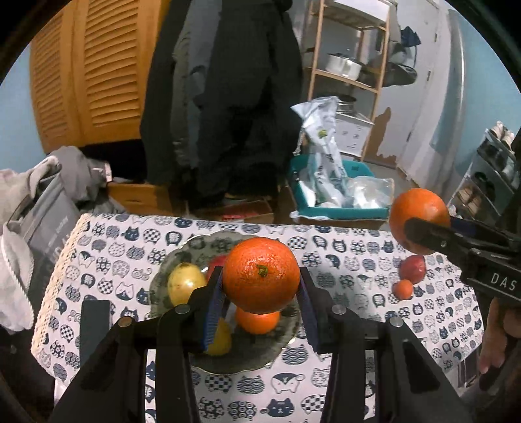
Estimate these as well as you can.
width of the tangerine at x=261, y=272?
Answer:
My estimate is 4.0 centimetres.
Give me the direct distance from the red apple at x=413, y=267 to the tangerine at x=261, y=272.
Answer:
Close to 44.2 centimetres.
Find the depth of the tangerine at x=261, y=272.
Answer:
Looks like 9.4 centimetres.
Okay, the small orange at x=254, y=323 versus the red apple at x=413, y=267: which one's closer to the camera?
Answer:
The nearer one is the small orange.
